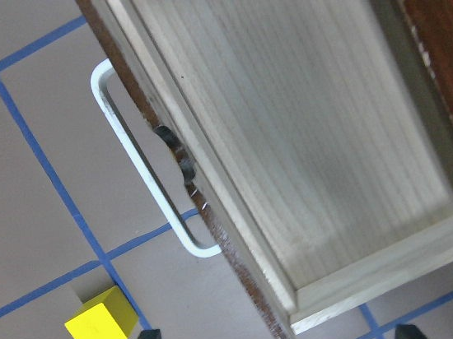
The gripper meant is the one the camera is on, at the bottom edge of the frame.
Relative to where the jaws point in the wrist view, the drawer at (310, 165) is 7 centimeters up.
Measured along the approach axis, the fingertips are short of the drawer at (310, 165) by 16 centimeters.
